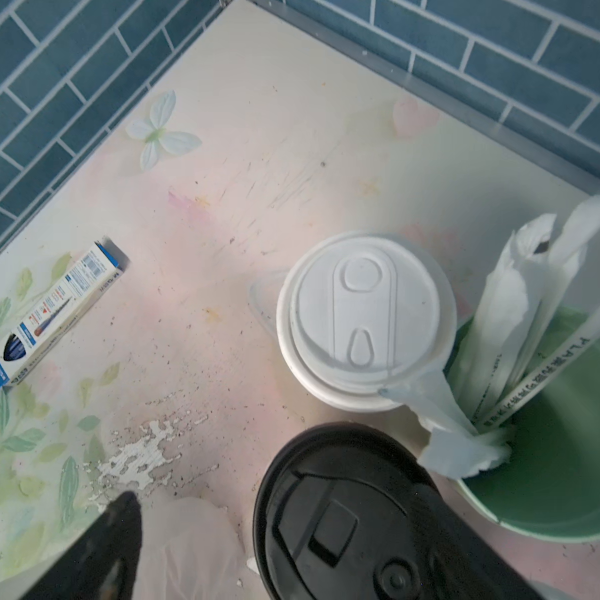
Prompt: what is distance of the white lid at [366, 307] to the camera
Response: 166 mm or so.

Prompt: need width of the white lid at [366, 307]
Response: 73 mm

